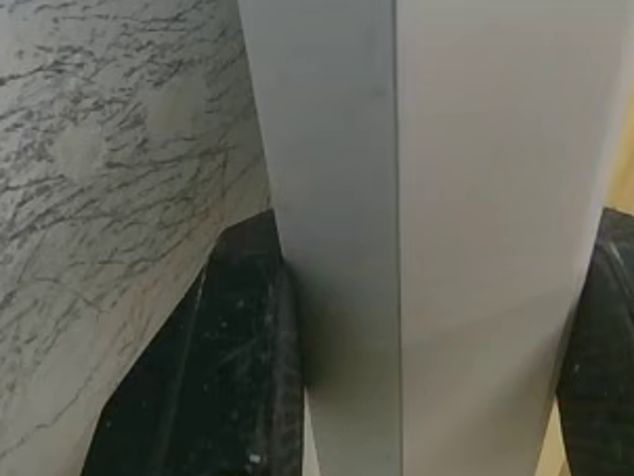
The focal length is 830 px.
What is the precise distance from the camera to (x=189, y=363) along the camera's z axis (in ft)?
0.224

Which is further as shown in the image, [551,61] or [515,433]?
[515,433]

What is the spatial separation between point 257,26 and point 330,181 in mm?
14

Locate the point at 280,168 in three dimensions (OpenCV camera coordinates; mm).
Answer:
(-3, -6, 69)

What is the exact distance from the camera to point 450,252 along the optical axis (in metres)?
0.071

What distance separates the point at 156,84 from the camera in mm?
97

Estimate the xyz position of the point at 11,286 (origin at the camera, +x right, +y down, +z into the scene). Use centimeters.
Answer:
(-3.2, 0.5, 9.0)

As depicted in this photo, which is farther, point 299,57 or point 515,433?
point 515,433

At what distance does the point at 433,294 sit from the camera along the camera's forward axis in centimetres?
7.5

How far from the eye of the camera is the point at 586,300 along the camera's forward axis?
0.076 meters

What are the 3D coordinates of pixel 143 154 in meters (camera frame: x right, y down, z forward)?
(-0.021, -0.010, 0.100)

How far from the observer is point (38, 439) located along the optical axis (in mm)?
103

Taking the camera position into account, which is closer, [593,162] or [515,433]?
[593,162]

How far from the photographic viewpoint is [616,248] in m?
0.075

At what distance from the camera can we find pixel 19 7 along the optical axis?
76 millimetres

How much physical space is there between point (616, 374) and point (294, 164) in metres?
0.032

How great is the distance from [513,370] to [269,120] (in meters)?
0.036

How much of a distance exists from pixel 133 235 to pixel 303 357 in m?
0.032

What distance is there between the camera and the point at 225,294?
7.4 centimetres

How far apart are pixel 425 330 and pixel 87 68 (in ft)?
0.144

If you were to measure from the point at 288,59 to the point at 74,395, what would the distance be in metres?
0.062
